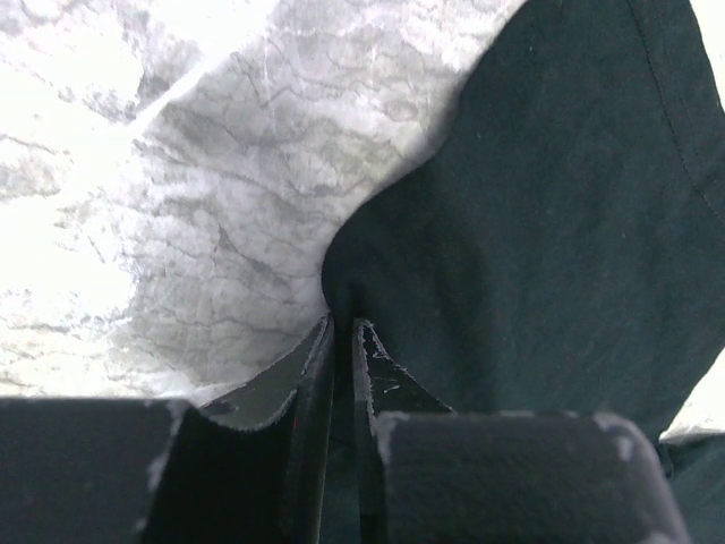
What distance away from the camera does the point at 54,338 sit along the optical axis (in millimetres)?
127

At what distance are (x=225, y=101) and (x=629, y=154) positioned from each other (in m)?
0.147

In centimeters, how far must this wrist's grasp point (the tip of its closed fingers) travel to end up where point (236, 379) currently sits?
4.0

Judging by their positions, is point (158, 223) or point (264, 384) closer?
point (264, 384)

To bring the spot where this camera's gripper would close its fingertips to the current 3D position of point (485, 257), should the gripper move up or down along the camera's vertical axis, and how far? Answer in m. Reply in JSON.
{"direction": "up", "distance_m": 0.024}

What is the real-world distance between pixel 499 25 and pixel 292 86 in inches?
2.65

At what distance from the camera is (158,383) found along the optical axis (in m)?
0.141

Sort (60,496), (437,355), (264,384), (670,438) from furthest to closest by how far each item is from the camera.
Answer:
(670,438), (437,355), (264,384), (60,496)

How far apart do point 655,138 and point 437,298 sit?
0.106 m

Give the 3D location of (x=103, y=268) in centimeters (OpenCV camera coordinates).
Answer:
(-7.3, -0.2, 12.4)

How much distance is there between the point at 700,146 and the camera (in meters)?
0.177

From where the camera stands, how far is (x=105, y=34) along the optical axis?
10.6cm

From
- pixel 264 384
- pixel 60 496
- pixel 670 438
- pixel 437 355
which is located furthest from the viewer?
pixel 670 438

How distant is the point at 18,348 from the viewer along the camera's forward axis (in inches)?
4.91

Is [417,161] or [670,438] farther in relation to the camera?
[670,438]

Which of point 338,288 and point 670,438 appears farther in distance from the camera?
point 670,438

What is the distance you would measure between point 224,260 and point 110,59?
0.059m

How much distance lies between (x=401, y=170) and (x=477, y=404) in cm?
9.9

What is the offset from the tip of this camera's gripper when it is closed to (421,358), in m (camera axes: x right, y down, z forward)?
(0.028, 0.013, 0.015)

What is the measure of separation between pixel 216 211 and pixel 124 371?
5.8cm

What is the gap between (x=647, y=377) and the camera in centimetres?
21.6

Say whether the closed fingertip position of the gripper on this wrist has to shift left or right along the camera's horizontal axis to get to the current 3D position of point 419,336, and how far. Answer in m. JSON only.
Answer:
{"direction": "right", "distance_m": 0.027}

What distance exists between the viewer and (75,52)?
10.6cm

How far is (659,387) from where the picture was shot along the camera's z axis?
0.222m

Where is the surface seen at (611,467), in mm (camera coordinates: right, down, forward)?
(18, 14, 32)

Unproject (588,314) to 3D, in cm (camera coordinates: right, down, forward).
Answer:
(9.7, 1.7, 18.8)

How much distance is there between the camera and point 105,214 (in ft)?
0.394
